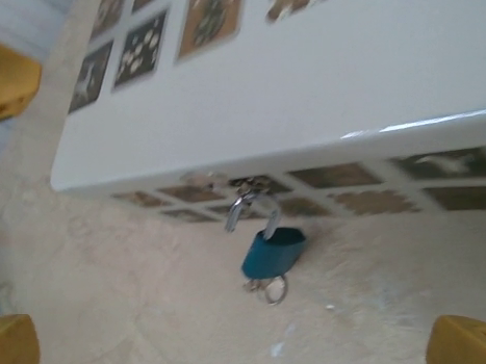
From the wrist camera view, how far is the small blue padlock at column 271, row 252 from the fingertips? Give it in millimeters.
91 millimeters
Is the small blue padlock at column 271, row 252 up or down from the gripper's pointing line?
Down
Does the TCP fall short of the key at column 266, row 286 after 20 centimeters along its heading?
Nope
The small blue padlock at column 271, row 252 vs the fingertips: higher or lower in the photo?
Higher
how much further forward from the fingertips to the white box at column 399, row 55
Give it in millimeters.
34 millimeters
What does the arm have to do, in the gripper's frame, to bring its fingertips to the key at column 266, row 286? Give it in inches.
0.7 inches right; 2.6 inches down; 3.7 inches forward
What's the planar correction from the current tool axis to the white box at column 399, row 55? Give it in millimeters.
40 millimeters right; 57 millimeters up
